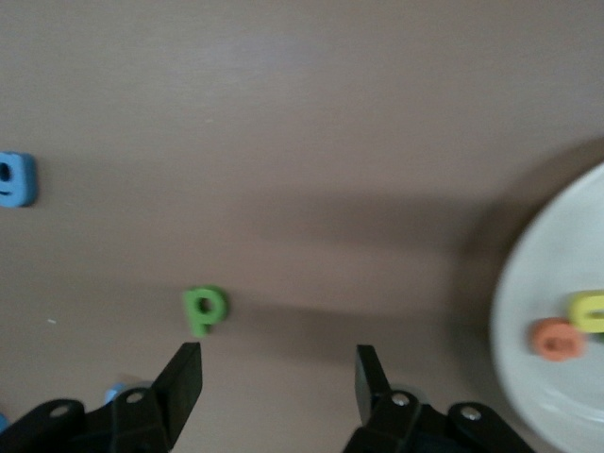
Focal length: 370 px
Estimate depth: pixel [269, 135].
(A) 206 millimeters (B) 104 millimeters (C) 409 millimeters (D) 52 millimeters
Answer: (A) 206 millimeters
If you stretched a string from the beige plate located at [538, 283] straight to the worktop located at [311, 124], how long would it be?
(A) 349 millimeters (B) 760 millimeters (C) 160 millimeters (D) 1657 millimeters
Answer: (C) 160 millimeters
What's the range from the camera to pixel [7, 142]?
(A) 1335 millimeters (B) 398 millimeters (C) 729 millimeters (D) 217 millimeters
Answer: (D) 217 millimeters
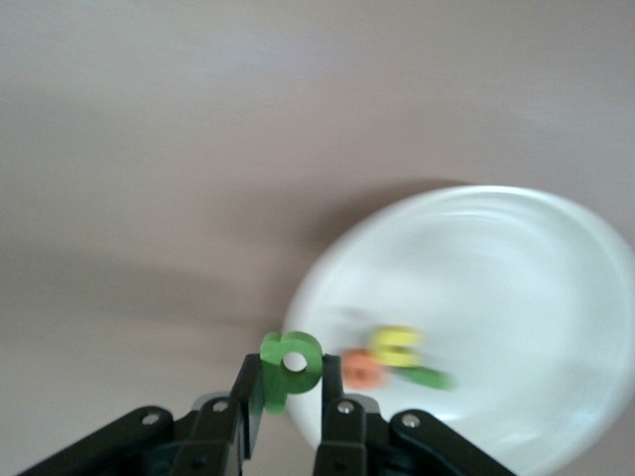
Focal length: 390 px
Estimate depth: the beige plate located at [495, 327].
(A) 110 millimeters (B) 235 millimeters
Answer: (B) 235 millimeters
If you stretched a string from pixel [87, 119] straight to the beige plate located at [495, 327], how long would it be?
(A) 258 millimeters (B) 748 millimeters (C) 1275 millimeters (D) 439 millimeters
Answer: (A) 258 millimeters
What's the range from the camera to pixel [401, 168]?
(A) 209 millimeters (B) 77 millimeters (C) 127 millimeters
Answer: (A) 209 millimeters
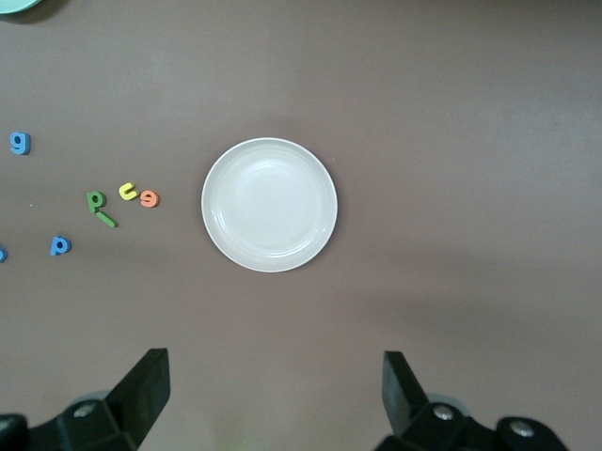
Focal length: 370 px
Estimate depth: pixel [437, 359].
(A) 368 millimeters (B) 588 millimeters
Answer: (B) 588 millimeters
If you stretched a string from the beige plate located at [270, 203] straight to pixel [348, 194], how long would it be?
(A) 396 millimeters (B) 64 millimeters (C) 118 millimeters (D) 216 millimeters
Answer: (C) 118 millimeters
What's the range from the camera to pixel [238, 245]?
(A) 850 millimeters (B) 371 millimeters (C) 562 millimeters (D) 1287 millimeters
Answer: (C) 562 millimeters
